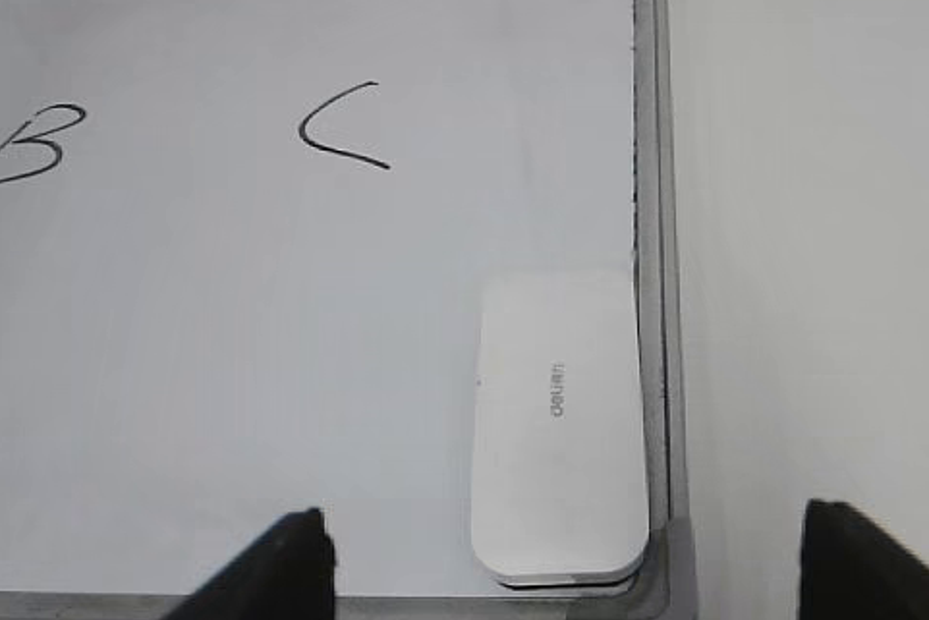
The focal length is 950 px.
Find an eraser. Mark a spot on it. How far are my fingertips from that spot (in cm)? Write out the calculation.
Where the fingertips would meet: pixel (561, 569), depth ≈ 12.1 cm
Eraser: pixel (561, 427), depth ≈ 35.3 cm
Ahead = object depth − fingertip depth = 35.3 − 12.1 = 23.2 cm
Right of the fingertips ≈ -0.2 cm
Down from the fingertips ≈ -0.4 cm
Total distance = √(ahead² + right² + down²) = √(23.2² + (-0.2)² + (-0.4)²) = 23.2 cm
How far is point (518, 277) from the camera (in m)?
0.402
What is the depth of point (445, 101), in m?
0.494
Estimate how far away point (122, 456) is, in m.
0.381
